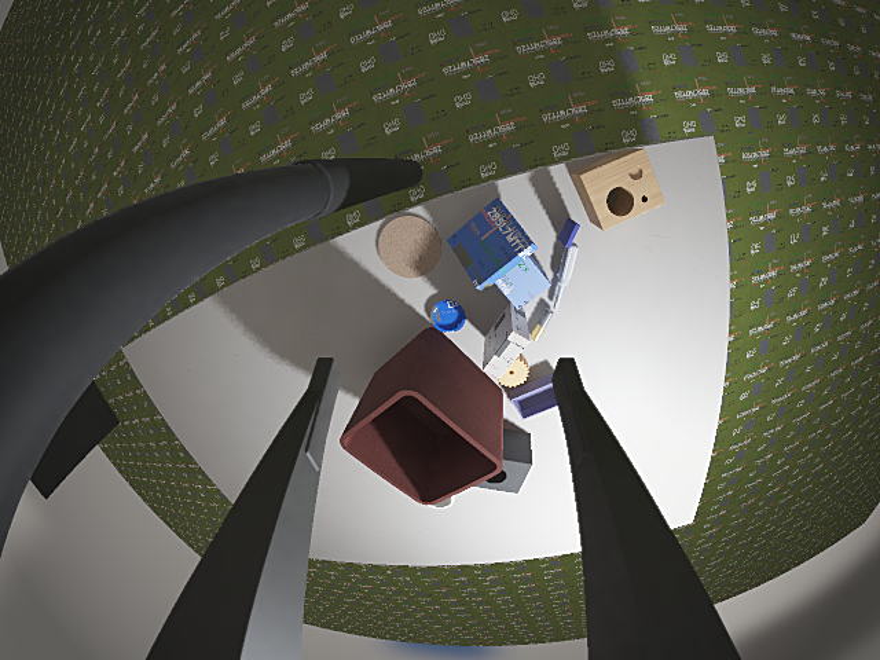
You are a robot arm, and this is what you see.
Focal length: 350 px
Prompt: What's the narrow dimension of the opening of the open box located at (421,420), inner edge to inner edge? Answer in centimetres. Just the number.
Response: 14.4

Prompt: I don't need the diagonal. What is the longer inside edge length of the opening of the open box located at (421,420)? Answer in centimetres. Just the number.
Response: 16.2

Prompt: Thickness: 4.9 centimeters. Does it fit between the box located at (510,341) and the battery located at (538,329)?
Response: No

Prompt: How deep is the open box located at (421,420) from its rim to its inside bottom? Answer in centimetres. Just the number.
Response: 15.4

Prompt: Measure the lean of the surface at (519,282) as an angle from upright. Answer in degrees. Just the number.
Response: 90

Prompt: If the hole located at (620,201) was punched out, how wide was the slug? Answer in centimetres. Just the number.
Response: 3.6

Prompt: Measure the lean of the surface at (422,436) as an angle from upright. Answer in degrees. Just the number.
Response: 0

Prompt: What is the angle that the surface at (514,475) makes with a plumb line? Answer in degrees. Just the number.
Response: 90

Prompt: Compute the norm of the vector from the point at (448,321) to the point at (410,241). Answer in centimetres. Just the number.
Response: 13.1

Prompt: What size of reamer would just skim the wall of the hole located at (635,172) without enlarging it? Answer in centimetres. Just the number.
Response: 1.9

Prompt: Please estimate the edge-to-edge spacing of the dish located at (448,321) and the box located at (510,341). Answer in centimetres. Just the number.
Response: 3.9

